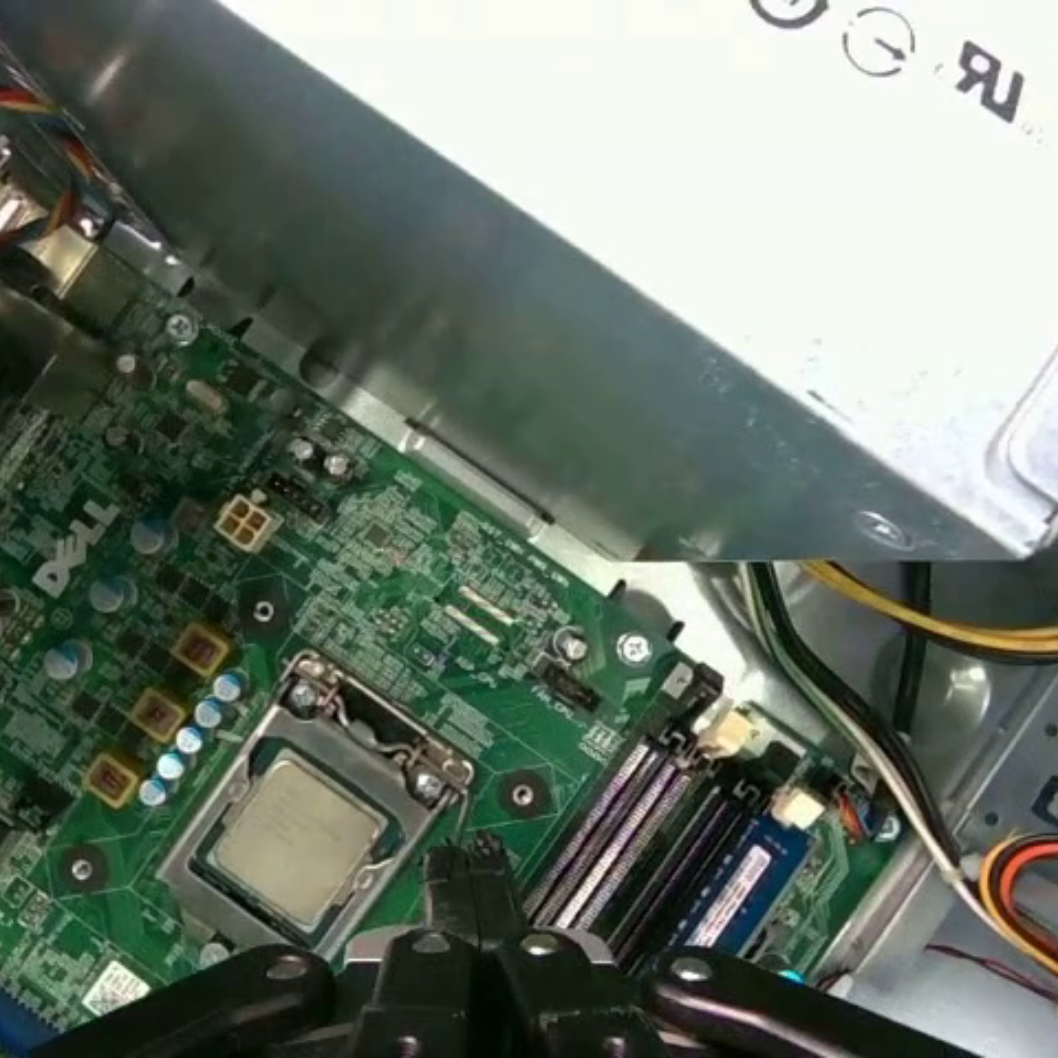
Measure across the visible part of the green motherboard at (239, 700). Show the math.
Physical span: about 15.9 cm
Opposite edges: (29, 1005), (406, 459)
Span in pixels = sqrt((406 - 29)^2 + (1005 - 459)^2) = 664 px
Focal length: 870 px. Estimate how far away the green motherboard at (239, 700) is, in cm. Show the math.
Depth = focal length * physical span / span in pixels = 870 * 15.9 / 664 = 20.8 cm
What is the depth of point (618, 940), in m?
0.202
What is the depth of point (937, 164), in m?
0.068
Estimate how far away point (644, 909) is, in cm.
20.0
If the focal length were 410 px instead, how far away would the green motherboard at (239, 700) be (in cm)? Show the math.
Depth = focal length * physical span / span in pixels = 410 * 15.9 / 664 = 9.8 cm
